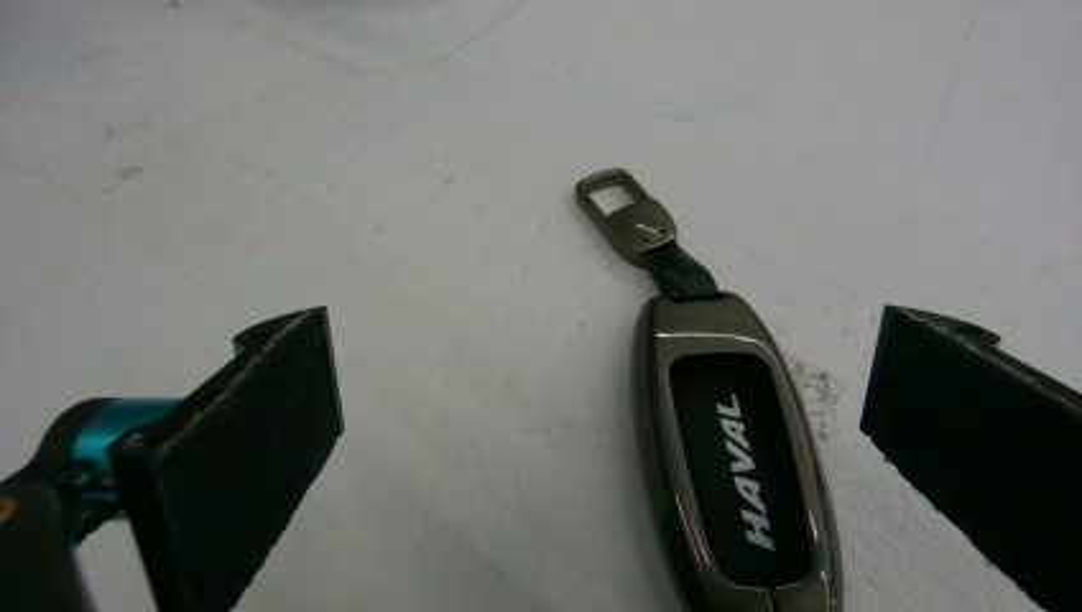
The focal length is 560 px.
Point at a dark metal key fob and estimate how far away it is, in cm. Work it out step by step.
Pixel: (726, 450)
Edges: (636, 411), (787, 375)
Span in the image = sqrt((787 - 636)^2 + (411 - 375)^2) = 155 px
Actual span: about 3.8 cm
Distance from the camera = focal length * actual span / span in the image = 560 * 3.8 / 155 = 13.7 cm
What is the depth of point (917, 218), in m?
0.19
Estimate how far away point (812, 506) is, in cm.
11.9
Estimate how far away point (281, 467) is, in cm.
7.5
